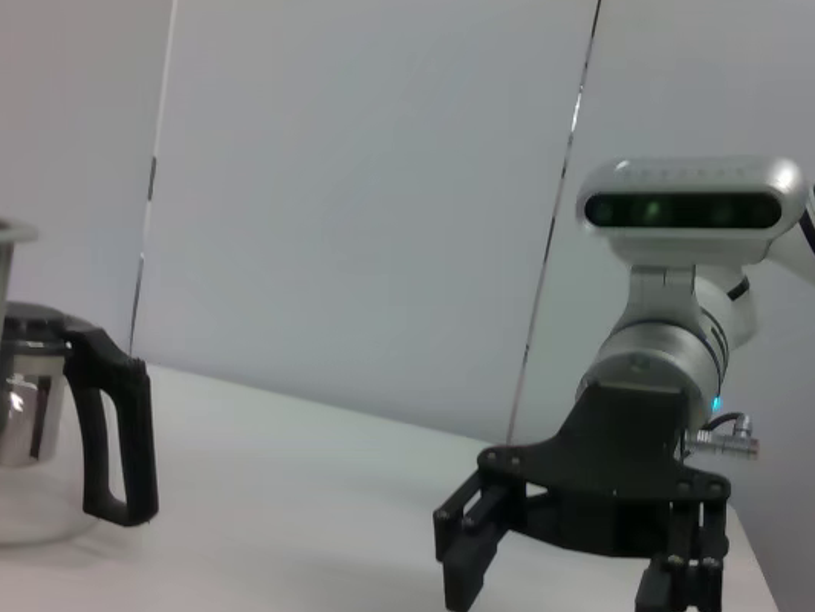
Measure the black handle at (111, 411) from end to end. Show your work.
Physical size ≈ 11.0 cm
Endpoints: (100, 329), (127, 526)
Size in pixels = √((127 - 100)² + (526 - 329)²) = 199 px
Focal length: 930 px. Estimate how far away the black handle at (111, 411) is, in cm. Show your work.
Distance = focal length · physical size / size in pixels = 930 · 11.0 / 199 = 51.4 cm
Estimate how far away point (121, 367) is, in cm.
49.7
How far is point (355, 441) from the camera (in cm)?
80.4
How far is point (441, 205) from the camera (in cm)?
87.5
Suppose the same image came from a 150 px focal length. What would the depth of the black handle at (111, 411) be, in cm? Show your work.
Distance = focal length · physical size / size in pixels = 150 · 11.0 / 199 = 8.3 cm
